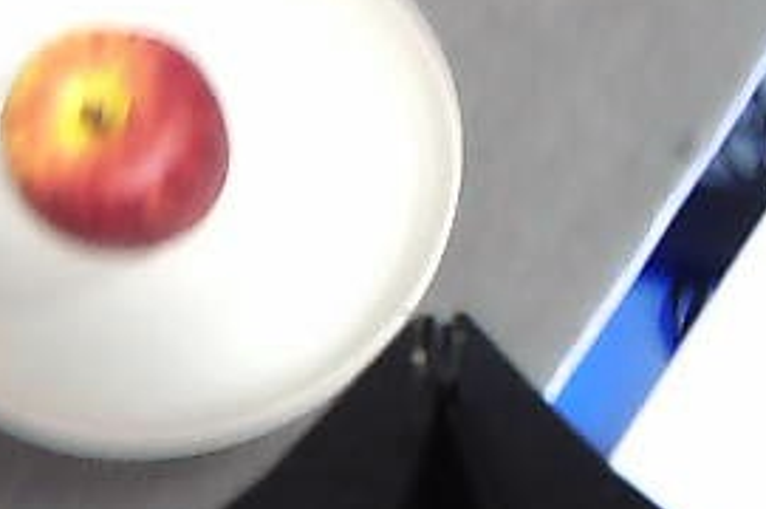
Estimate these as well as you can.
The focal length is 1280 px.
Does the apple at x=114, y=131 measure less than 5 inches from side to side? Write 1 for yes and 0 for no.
1

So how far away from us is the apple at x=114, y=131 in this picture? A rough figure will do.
16 inches

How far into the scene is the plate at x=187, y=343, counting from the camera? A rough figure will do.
17 inches

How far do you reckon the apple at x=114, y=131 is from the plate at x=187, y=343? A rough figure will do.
3 inches

